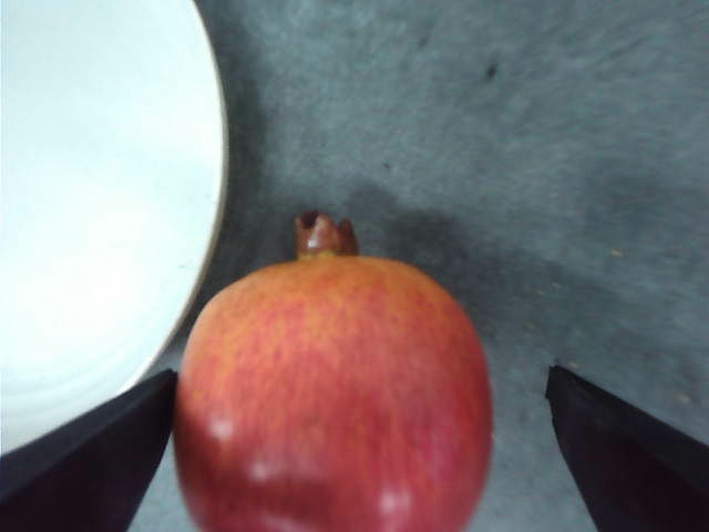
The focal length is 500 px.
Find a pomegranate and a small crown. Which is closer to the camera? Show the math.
Pomegranate: pixel (332, 388), depth ≈ 9.2 cm
Small crown: pixel (325, 235), depth ≈ 11.9 cm
Compare the depths: 9.2 < 11.9
Closer to the camera: pomegranate
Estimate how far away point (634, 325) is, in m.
0.149
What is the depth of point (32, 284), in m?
0.182
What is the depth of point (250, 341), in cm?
9.7
